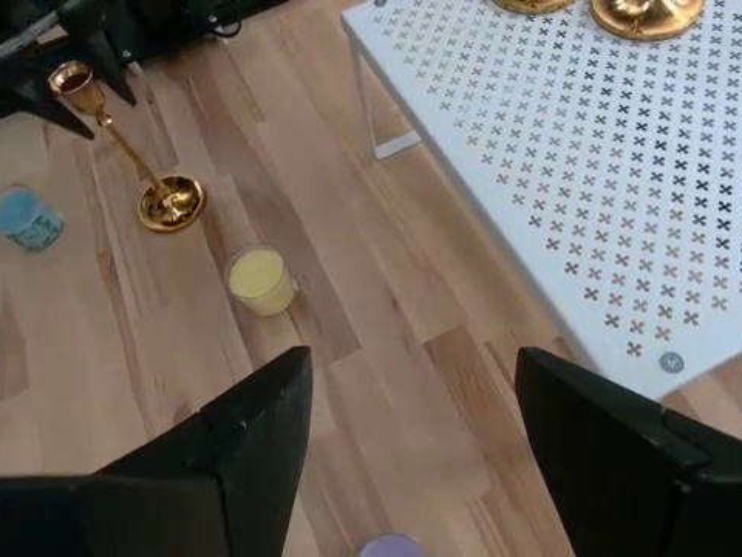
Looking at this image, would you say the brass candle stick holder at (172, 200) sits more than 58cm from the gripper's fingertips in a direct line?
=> no
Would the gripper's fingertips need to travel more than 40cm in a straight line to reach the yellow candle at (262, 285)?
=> no
